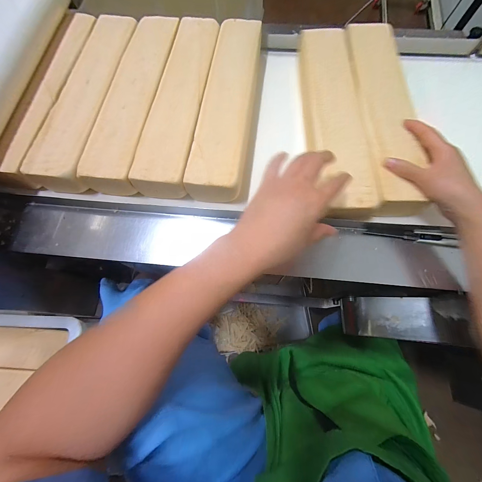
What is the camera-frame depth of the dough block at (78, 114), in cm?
40.6
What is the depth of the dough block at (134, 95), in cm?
39.9
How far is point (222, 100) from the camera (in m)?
0.366
